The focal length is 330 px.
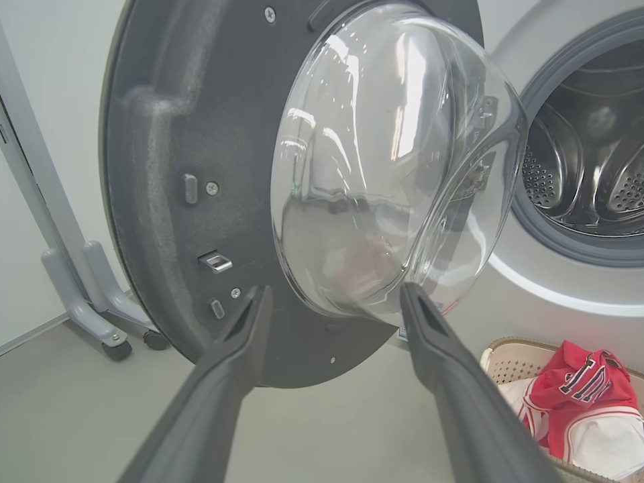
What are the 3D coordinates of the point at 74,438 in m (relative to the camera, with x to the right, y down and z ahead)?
(-0.429, 0.342, 0.571)

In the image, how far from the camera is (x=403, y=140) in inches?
8.95

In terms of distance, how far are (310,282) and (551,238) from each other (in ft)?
1.417

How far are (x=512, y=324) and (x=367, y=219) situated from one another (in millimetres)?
481

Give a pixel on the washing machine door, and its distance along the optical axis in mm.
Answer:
(169, 168), 174 mm

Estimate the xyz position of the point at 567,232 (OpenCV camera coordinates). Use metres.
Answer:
(0.373, -0.013, 0.486)

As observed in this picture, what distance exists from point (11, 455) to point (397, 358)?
0.712 meters

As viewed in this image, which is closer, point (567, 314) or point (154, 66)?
point (154, 66)

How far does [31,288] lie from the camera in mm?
793

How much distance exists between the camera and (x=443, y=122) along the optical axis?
9.41 inches

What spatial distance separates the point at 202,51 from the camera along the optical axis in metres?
0.164

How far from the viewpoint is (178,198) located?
0.598ft

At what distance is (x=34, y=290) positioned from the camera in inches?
31.48

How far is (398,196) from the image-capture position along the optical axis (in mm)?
236

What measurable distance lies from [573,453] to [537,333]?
7.32 inches

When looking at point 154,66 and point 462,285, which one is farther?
point 462,285

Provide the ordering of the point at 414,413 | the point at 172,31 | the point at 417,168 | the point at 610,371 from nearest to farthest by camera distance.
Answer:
the point at 172,31
the point at 417,168
the point at 610,371
the point at 414,413

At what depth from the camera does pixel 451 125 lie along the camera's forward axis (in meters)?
0.245
